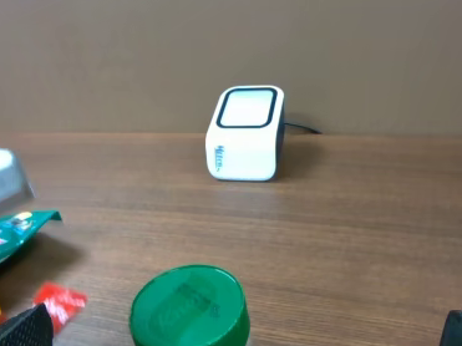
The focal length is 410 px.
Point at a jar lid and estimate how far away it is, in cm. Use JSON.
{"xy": [191, 320], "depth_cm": 21.4}
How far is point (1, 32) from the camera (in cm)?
69.5
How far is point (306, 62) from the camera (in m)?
0.583
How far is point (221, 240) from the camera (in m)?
0.418
